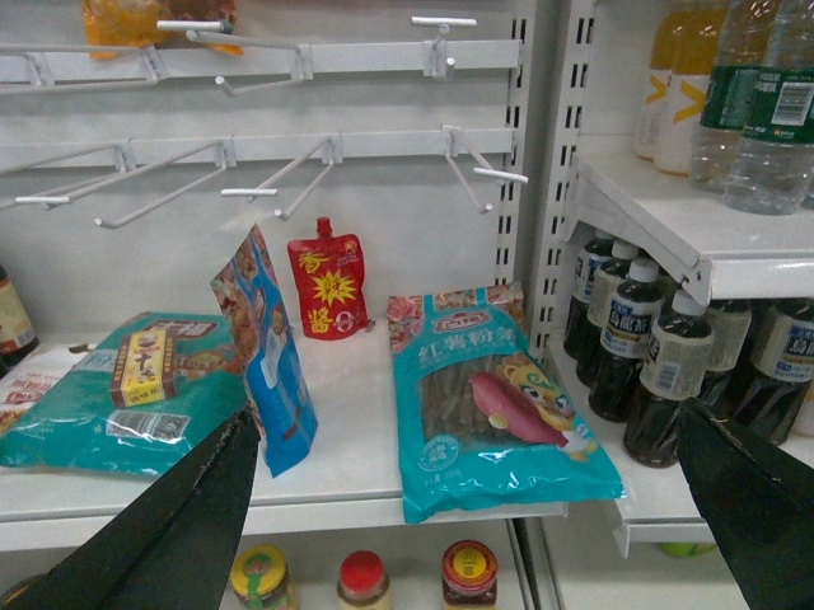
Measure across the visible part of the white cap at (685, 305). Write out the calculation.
Actual size ~ 2.9 cm
Opposite edges: (674, 296), (698, 315)
Size in the image = sqrt((698 - 674)**2 + (315 - 296)**2) = 31 px
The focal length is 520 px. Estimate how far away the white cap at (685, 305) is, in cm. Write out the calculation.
Distance from the camera = focal length * actual size / size in the image = 520 * 2.9 / 31 = 48.6 cm
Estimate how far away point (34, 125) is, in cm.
60.9
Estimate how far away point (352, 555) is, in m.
0.654
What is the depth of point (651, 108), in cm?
60.5
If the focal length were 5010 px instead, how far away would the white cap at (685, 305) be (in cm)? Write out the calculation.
Distance from the camera = focal length * actual size / size in the image = 5010 * 2.9 / 31 = 468.7 cm
